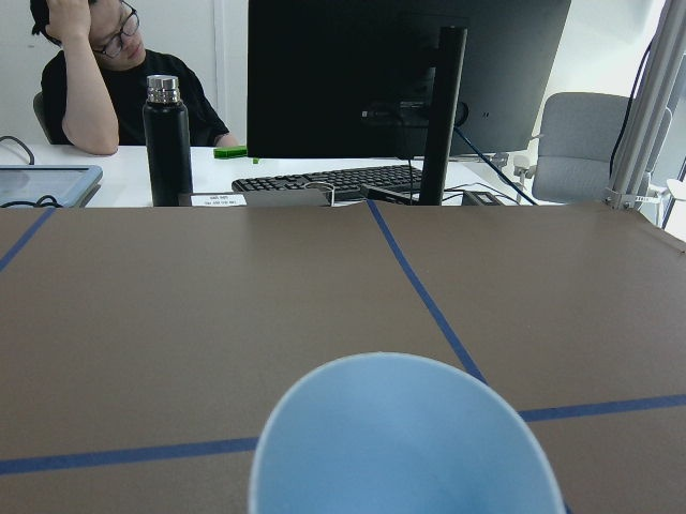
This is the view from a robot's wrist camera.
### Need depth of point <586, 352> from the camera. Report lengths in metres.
0.410 m

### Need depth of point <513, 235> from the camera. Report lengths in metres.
0.622 m

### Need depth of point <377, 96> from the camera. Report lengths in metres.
0.745 m

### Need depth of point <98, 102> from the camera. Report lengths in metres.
1.092 m

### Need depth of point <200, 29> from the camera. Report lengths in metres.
2.180 m

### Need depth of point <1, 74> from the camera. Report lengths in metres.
2.083 m

